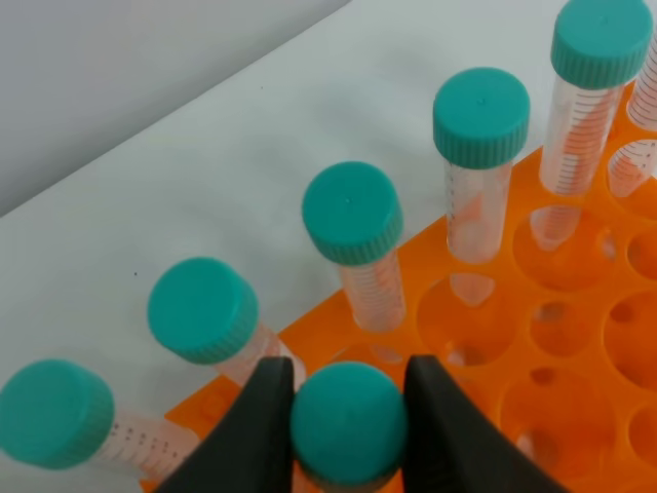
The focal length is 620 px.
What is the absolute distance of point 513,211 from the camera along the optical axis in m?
0.193

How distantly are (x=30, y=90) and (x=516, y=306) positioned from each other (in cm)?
22.4

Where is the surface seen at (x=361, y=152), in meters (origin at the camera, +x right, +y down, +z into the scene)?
(0.012, -0.044, 0.282)

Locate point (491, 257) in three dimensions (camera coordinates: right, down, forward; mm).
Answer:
(47, 2, 186)

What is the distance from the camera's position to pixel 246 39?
317mm

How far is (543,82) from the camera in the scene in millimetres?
283

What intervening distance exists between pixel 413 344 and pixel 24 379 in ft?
0.328

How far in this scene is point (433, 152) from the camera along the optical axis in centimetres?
27.5

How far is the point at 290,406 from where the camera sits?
0.354 ft

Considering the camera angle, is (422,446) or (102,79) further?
(102,79)

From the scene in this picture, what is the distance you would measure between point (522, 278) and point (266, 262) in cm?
11.7

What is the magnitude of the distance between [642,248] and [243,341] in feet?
0.421

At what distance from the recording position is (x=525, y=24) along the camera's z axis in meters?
0.300

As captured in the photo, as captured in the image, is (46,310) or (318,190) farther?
(46,310)

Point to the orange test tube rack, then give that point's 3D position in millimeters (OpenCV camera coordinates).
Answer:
(575, 340), at (68, 25, 177)

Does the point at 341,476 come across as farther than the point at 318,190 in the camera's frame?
No

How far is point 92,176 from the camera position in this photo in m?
0.302

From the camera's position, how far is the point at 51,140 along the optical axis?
29.7 cm
